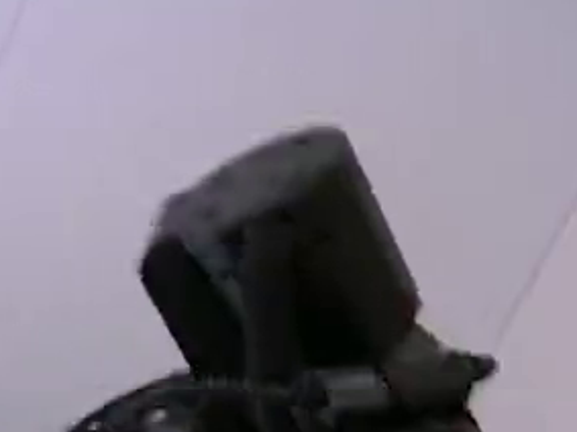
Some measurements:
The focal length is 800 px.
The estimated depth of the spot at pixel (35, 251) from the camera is 838 millimeters.
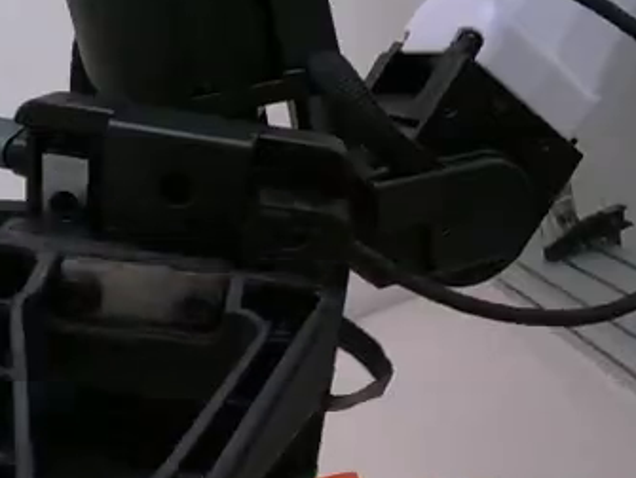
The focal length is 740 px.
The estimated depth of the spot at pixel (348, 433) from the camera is 701 millimeters.
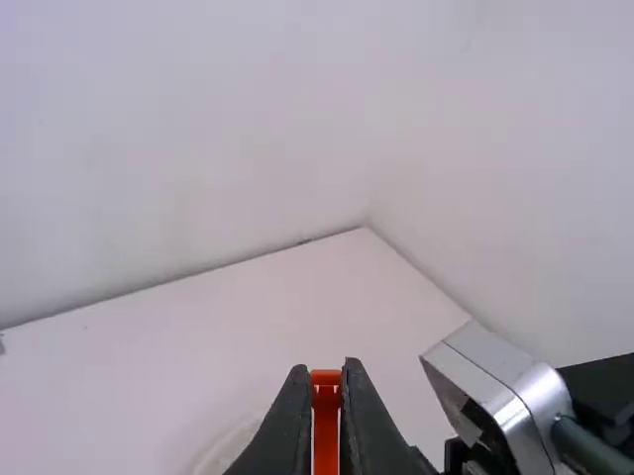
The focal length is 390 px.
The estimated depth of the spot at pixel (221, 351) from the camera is 529 millimeters.
